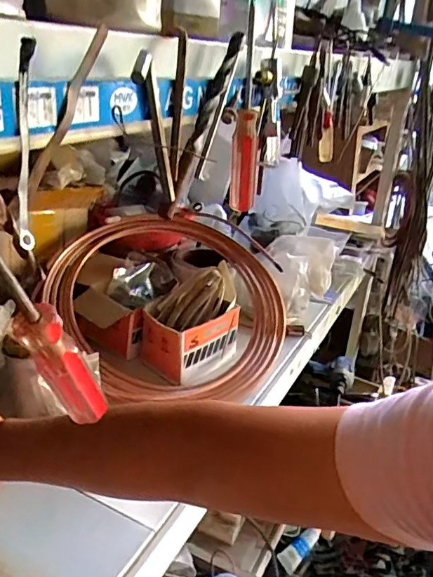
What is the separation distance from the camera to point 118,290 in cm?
68.6

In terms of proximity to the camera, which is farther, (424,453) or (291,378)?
(291,378)

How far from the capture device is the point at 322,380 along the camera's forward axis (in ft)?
3.871

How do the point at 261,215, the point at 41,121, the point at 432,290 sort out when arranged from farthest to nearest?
the point at 432,290, the point at 261,215, the point at 41,121

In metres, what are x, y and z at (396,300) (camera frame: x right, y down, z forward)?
(0.458, 0.032, 1.252)

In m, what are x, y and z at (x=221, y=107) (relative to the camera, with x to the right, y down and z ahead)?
(0.003, -0.119, 0.323)

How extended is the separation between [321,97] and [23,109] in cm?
35.2

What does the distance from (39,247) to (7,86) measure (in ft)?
1.960

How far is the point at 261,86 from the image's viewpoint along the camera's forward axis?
0.369m

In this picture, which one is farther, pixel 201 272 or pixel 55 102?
pixel 201 272

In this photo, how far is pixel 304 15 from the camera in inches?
26.51

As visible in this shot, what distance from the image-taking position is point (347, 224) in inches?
45.02

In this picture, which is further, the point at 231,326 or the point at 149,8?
the point at 231,326

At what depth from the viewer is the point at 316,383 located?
3.920ft

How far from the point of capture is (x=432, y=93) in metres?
1.062

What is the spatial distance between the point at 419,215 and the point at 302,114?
0.698 metres

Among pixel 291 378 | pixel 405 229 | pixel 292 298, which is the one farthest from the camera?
pixel 405 229

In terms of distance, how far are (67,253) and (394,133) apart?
0.915 m

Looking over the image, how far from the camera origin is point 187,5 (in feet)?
1.238

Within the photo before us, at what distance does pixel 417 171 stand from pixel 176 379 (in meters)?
0.830

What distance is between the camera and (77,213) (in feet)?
2.524

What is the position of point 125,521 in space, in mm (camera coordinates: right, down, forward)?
(-87, 224, 475)

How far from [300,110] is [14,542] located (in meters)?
0.479
